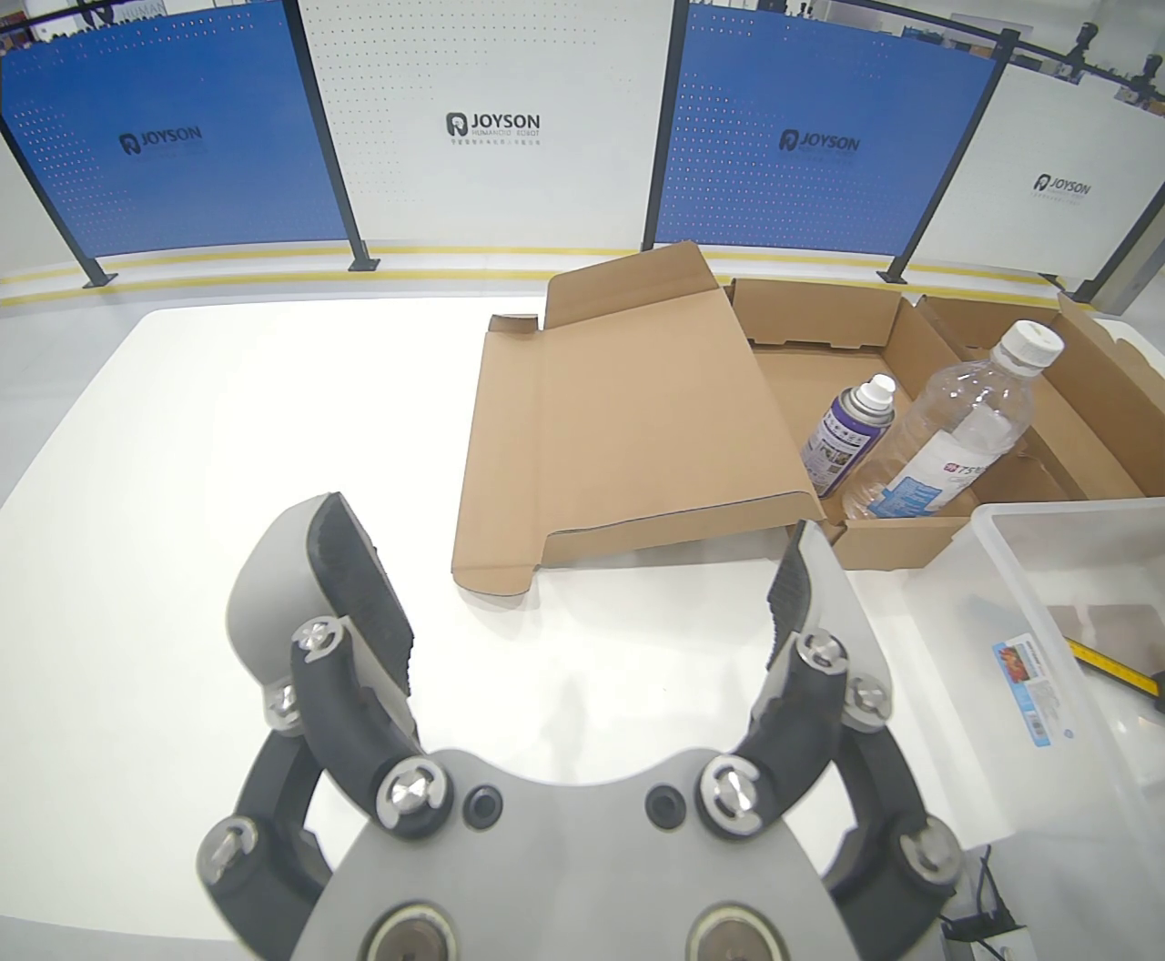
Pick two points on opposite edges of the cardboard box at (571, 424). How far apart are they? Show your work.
Physical size ~ 26.8 cm
Edges: (468, 451), (763, 377)
Size in pixels = sqrt((763 - 468)**2 + (451 - 377)**2) = 304 px
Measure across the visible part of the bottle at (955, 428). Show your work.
Physical size ~ 6.3 cm
Edges: (918, 398), (994, 460)
Size in pixels = sqrt((994 - 918)**2 + (460 - 398)**2) = 98 px
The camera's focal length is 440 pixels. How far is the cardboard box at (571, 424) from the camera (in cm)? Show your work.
Depth = focal length * physical size / size in pixels = 440 * 26.8 / 304 = 38.8 cm
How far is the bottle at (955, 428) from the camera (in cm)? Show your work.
Depth = focal length * physical size / size in pixels = 440 * 6.3 / 98 = 28.3 cm
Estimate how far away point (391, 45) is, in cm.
153.5
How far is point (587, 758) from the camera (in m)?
0.262
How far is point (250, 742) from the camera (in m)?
0.258
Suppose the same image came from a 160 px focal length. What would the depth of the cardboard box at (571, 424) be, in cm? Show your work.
Depth = focal length * physical size / size in pixels = 160 * 26.8 / 304 = 14.1 cm
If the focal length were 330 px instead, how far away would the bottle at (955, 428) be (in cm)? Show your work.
Depth = focal length * physical size / size in pixels = 330 * 6.3 / 98 = 21.2 cm
